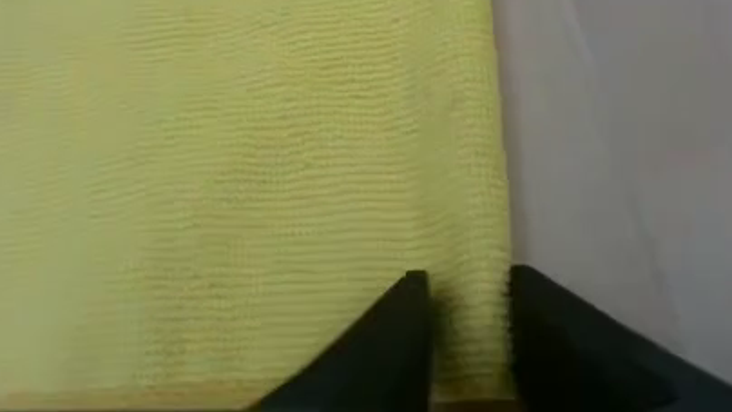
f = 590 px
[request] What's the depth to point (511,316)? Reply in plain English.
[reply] The depth of point (511,316) is 9.8 centimeters.
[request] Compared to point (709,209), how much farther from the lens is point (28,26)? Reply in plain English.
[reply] The offset in depth of point (28,26) relative to point (709,209) is 5.8 centimeters.
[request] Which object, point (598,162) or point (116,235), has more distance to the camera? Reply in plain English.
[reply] Of point (598,162) and point (116,235), the one with the larger depth is point (116,235).
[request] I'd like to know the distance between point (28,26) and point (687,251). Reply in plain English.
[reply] Straight-line distance, point (28,26) to point (687,251): 16.2 centimeters.
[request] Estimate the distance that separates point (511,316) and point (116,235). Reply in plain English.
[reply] Going straight from point (511,316) to point (116,235) covers 8.4 centimeters.
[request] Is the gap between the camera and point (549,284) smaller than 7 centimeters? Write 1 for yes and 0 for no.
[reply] 0
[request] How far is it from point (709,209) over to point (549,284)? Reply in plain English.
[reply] The direct distance between point (709,209) and point (549,284) works out to 3.2 centimeters.
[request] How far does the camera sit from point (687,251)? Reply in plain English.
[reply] By my estimate, point (687,251) is 9.6 centimeters from the camera.
